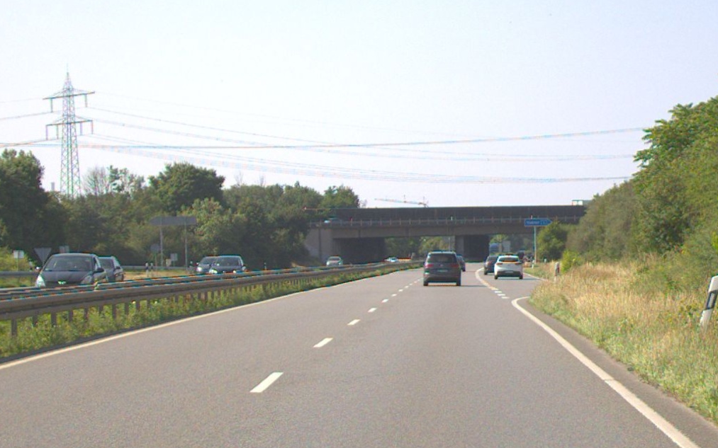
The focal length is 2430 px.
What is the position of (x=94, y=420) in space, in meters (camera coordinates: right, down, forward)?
(-2.27, 1.68, 20.99)

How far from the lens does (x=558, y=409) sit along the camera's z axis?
878 inches

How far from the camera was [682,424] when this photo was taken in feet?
67.0

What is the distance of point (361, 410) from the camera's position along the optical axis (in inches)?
877

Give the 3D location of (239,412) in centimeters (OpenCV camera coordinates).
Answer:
(-108, 168, 2192)

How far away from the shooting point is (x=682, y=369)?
2592 cm

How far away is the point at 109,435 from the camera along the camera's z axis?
19.1 metres

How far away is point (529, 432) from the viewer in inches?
769

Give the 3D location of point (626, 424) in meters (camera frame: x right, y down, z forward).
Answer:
(2.24, 1.67, 20.31)

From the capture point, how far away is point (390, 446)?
18.2 meters

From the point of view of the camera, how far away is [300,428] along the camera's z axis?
20127 mm

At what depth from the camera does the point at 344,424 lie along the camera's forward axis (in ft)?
66.6
